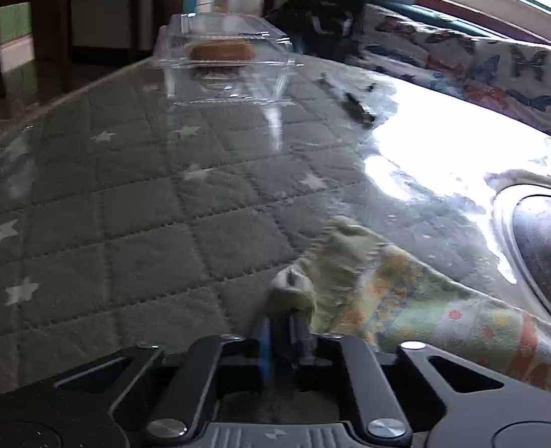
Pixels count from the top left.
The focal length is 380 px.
1. Say whether the point at (21, 174) sits closer to the lens than the point at (351, 140) does.
Yes
2. Tell me the distance between the camera and the point at (241, 204). Use centimeters.
25.6
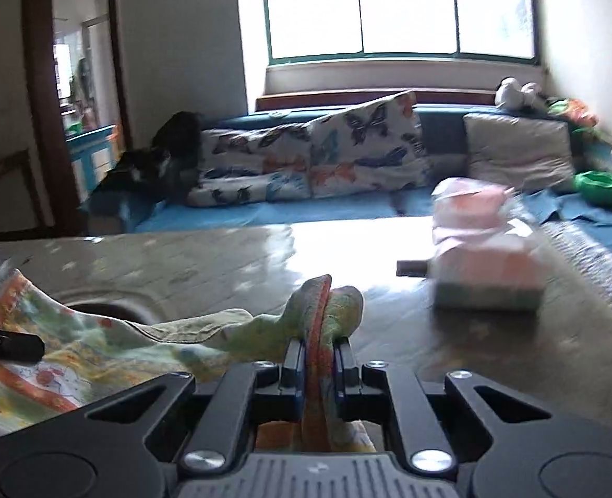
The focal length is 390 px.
3. Say whether the point at (435, 109) sits closer to the lens than the point at (44, 229) does.
Yes
4. Tell me the distance between the camera and the point at (527, 188). Use centimeters.
162.4
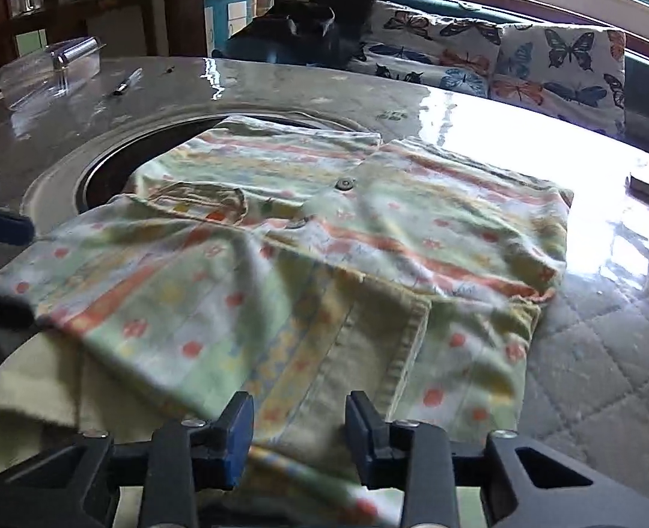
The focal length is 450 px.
5. Say whether the point at (412, 257) sits closer to the lens than the point at (565, 86) does.
Yes
6. Tell me the distance between the camera and the point at (148, 51). Use centimeters.
257.5
